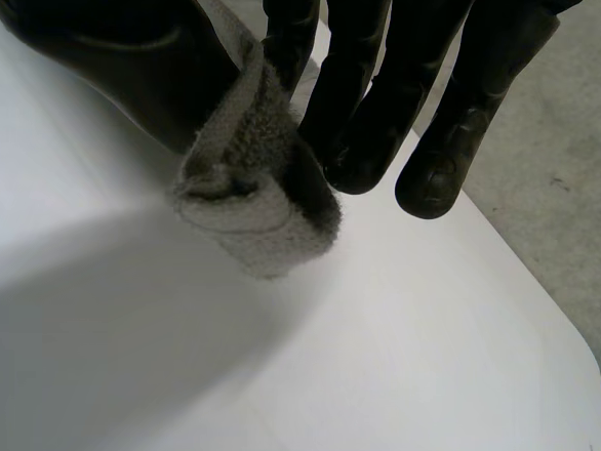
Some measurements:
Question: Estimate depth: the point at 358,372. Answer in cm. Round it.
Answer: Looks like 22 cm.

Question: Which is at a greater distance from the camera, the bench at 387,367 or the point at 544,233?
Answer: Looks like the point at 544,233.

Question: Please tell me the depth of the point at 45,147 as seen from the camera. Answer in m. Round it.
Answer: I'd estimate 0.17 m.

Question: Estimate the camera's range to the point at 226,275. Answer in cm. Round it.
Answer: Roughly 20 cm from the viewpoint.

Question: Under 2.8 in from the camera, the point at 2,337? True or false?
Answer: False

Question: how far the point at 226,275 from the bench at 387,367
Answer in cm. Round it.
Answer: Approximately 12 cm.

